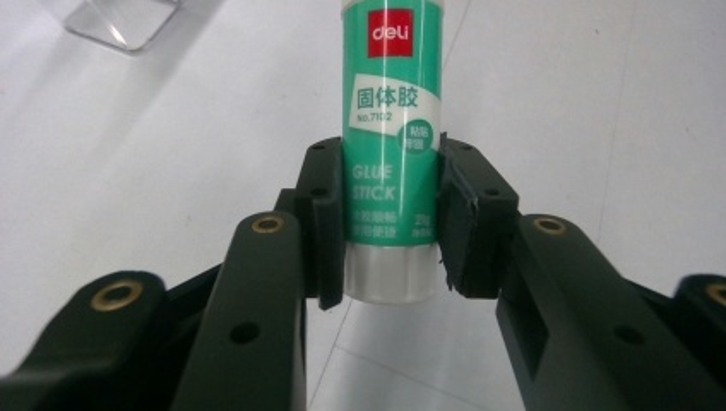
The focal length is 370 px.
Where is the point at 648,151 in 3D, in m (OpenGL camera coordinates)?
(0.138, 0.026, -0.179)

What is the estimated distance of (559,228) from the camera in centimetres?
7.5

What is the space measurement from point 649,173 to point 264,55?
8.09 inches

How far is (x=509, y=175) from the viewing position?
0.176m

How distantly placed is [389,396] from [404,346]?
19 millimetres

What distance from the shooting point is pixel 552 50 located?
204mm

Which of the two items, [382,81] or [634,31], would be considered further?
[634,31]

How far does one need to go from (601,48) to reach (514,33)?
4.8 cm

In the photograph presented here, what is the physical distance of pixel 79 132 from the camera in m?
0.191

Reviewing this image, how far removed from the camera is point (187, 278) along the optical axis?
161 mm

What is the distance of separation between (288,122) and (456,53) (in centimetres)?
10.0

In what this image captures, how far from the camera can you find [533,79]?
19.7cm

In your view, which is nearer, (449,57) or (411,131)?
(411,131)

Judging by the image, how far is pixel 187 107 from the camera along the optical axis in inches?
7.69

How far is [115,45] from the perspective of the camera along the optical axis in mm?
209

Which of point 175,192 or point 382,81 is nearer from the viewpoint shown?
point 382,81

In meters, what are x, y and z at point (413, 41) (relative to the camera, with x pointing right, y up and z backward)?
(0.011, 0.036, -0.081)

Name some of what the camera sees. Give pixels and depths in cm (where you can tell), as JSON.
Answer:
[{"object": "clear organizer", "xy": [120, 21]}, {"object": "glue stick", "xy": [392, 146], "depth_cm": 8.2}]
